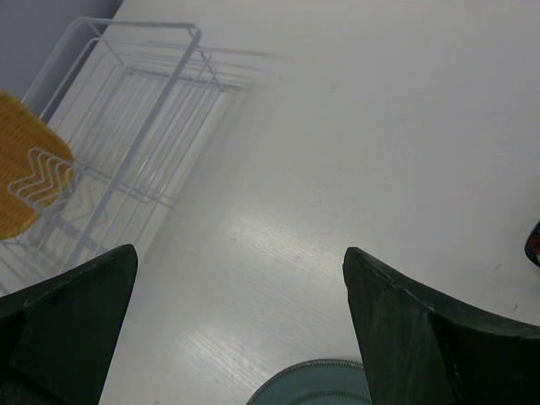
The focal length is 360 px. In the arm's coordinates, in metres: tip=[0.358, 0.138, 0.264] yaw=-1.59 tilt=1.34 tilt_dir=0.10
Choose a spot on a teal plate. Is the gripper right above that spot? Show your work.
Teal plate: pixel (316, 396)
Spot straight below the gripper: (361, 325)
Offset right in the image ≈ -0.048 m
Offset up in the image ≈ -0.063 m
Image right, in the arm's axes = (cos(yaw), sin(yaw)) = (cos(-1.59), sin(-1.59)) = (-0.019, -1.000)
Image up, in the arm's axes = (-sin(yaw), cos(yaw)) = (1.000, -0.019)
Move = offset right · image right + offset up · image up = -0.048 · (-0.019, -1.000) + (-0.063) · (1.000, -0.019) = (-0.062, 0.049) m
New position = tip + move = (0.358, 0.138) + (-0.062, 0.049) = (0.296, 0.187) m
Distance to move = √((-0.062)² + 0.049²) = 0.079 m
Lined up (within 0.02 m)? 0.079 ≥ 0.02, so no
